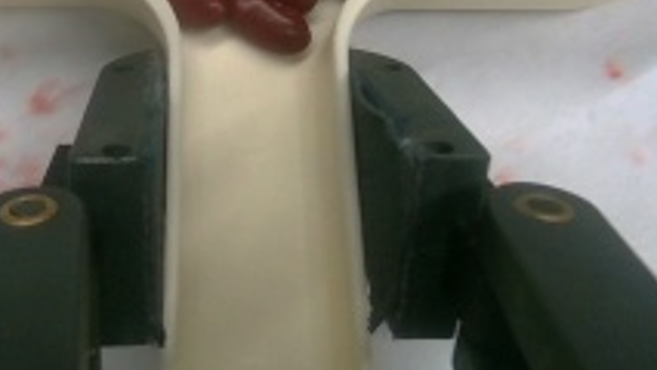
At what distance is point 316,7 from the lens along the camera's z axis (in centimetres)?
10.6

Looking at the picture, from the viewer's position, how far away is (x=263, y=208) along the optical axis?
0.098 meters

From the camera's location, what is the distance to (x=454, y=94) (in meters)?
0.119

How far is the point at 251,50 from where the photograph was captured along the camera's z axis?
0.338ft

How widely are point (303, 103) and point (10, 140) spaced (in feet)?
0.160

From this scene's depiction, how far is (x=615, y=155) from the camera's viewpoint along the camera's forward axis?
0.403 feet

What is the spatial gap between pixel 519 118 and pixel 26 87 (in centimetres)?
8.4

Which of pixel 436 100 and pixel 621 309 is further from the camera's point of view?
pixel 436 100

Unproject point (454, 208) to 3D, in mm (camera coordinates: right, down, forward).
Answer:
(14, 2, 78)

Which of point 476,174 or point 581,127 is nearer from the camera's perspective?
point 476,174

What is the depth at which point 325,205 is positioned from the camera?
0.100 metres

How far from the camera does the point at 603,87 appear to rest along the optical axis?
12.5cm

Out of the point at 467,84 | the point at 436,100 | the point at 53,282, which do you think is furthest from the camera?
the point at 467,84

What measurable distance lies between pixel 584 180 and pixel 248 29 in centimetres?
6.2

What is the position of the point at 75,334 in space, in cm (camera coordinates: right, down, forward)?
(-2.1, 1.2, 5.3)

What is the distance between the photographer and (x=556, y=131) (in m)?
0.122

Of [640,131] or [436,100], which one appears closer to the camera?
[436,100]

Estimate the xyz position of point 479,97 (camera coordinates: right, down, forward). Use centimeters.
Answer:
(2.5, -1.5, 12.0)

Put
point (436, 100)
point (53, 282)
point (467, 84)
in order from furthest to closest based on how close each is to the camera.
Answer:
point (467, 84), point (436, 100), point (53, 282)

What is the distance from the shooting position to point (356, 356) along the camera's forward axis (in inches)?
3.77

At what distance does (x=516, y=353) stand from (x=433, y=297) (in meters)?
0.014

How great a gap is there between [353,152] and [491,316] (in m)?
0.029
